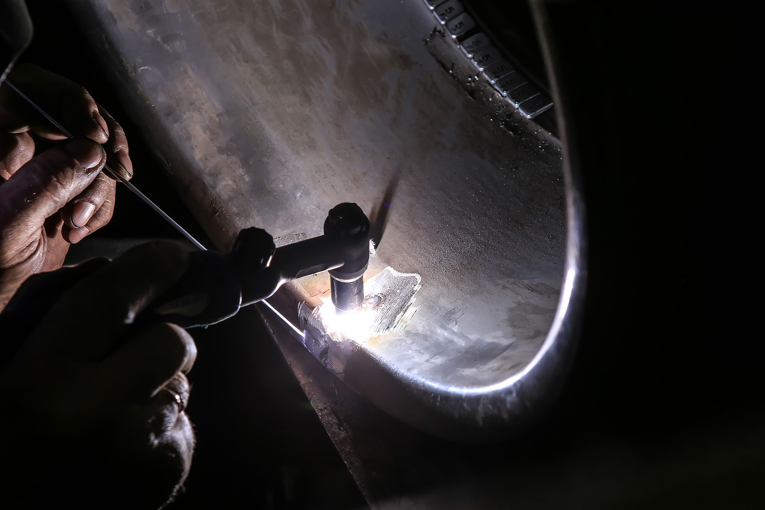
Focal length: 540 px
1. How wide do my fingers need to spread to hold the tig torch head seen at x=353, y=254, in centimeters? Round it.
Looks like 3 cm.
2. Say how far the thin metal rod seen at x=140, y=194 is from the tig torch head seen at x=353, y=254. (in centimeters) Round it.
17 cm
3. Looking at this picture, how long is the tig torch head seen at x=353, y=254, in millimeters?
I'd put the tig torch head seen at x=353, y=254 at 70 mm.
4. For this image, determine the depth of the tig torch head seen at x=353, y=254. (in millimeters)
Looks like 348 mm.
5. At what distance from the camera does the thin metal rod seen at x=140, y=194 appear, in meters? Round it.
The depth is 0.39 m.
